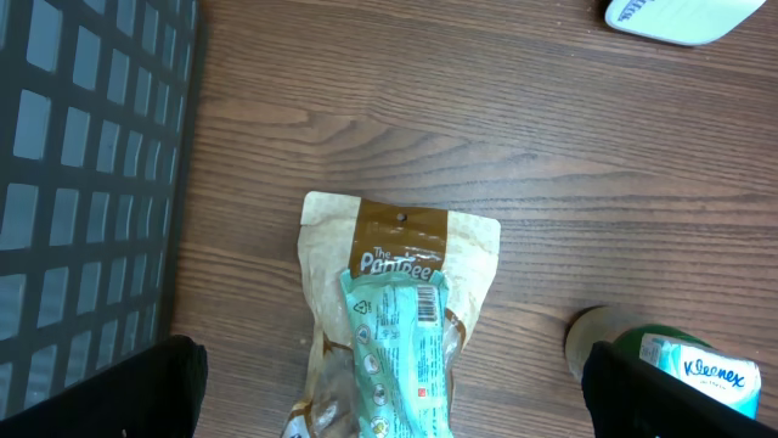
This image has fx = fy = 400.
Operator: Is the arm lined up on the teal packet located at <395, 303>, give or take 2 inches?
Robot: No.
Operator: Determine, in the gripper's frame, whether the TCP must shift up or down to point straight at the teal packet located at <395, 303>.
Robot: Down.
